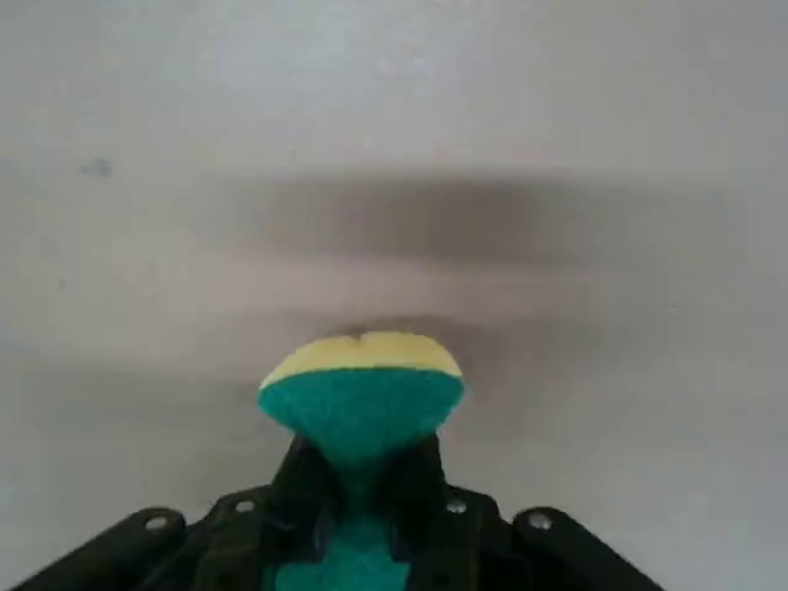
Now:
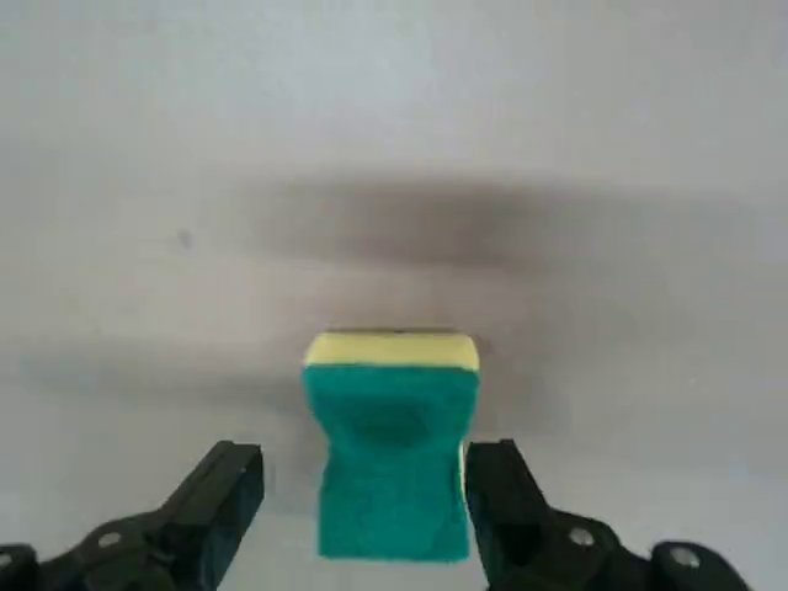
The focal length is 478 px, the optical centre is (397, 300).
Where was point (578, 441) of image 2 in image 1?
[568, 381]
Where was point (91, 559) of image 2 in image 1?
on the gripper
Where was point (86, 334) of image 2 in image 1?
[2, 286]
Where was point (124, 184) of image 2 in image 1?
[22, 101]
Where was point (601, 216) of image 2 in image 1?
[578, 106]
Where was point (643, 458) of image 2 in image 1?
[644, 398]
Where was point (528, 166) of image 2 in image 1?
[488, 50]
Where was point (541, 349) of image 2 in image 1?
[518, 273]
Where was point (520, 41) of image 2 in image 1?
out of view
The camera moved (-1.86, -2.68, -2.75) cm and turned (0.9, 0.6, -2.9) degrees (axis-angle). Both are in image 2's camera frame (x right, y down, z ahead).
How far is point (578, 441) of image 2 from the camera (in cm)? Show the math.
Match in image 1: (568, 381)
Lens distortion: small
With the camera's turn undone = (568, 381) rotated by (-0.9, -0.6, 2.9) degrees = (558, 397)
Parallax in y = 397 - 441 = -44 px
Pixels from centre = 397 - 300 = 97 px
Depth = (focal length × move down - pixels from centre × move ahead) / parallax = (478 × (-2.68) - 97 × (-2.75)) / (-44) = (-1281.04 - (-266.75)) / (-44) = -1014.29 / (-44) = 23.1 cm
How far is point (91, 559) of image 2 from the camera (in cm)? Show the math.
Match in image 1: it moves with the camera, so can't triangulate
Depth ≈ 8.7 cm
